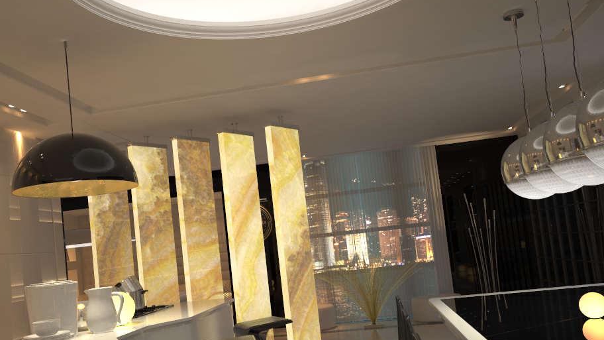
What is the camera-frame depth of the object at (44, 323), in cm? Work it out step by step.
Edge pixels: (32, 323), (60, 323)
True size across the view ≈ 14.4 cm
Size in the image = 60 - 32 = 28 px
Focal length ≈ 590 px
Depth = focal length · true size / size in the image = 590 · 14.4 / 28 = 303.4 cm
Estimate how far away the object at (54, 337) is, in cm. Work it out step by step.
Edge pixels: (23, 337), (73, 334)
True size across the view ≈ 25.7 cm
Size in the image = √((73 - 23)² + (337 - 334)²) = 50 px
Depth = focal length · true size / size in the image = 590 · 25.7 / 50 = 303.3 cm
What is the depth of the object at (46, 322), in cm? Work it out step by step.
Edge pixels: (31, 322), (60, 324)
True size across the view ≈ 14.6 cm
Size in the image = √((60 - 31)² + (324 - 322)²) = 29 px
Depth = focal length · true size / size in the image = 590 · 14.6 / 29 = 297.0 cm
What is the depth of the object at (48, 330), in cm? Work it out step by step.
Edge pixels: (32, 326), (59, 326)
True size across the view ≈ 14.2 cm
Size in the image = 59 - 32 = 27 px
Depth = focal length · true size / size in the image = 590 · 14.2 / 27 = 310.3 cm
